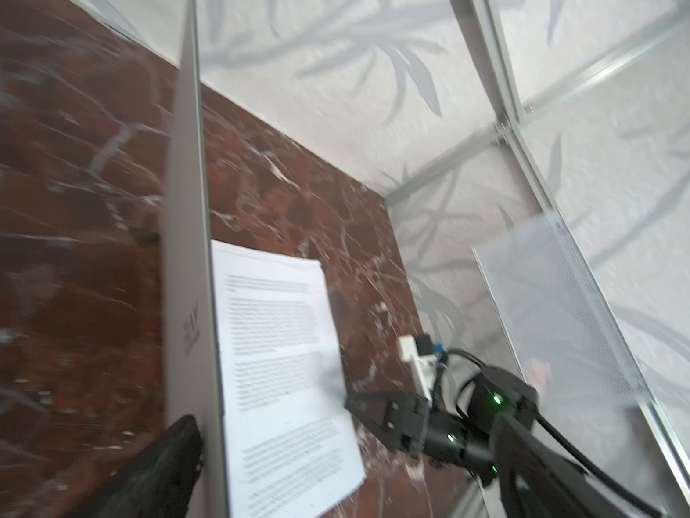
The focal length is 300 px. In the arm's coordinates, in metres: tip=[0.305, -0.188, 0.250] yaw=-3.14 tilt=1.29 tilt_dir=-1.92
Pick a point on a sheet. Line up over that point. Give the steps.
Sheet: pixel (295, 465)
Where the gripper would land: (87, 477)
Error right in the picture ≈ 0.198 m
Error up in the picture ≈ 0.020 m
Picture right, in the arm's axes = (cos(yaw), sin(yaw)) = (cos(-3.14), sin(-3.14)) = (-1.000, -0.002)
Picture up, in the arm's axes = (-sin(yaw), cos(yaw)) = (0.002, -1.000)
Move = error right * picture right + error up * picture up = 0.198 * (-1.000, -0.002) + 0.020 * (0.002, -1.000) = (-0.198, -0.020) m
Target = tip + move = (0.305, -0.188) + (-0.198, -0.020) = (0.107, -0.208) m
Length of the move = sqrt((-0.198)^2 + (-0.020)^2) = 0.199 m
Lined up before the move (within 0.02 m)? 0.199 >= 0.02, so no
